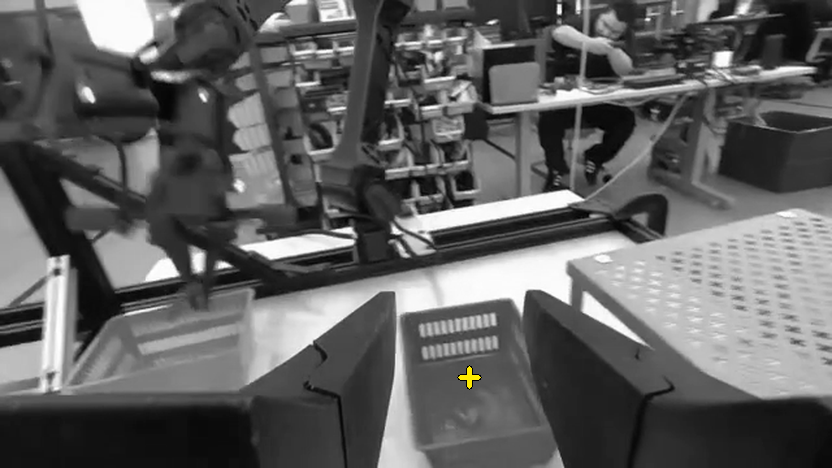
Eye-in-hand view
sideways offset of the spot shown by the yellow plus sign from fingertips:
0.039 meters right.
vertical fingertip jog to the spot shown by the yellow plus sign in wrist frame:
0.213 meters down.
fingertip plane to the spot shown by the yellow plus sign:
0.232 meters.
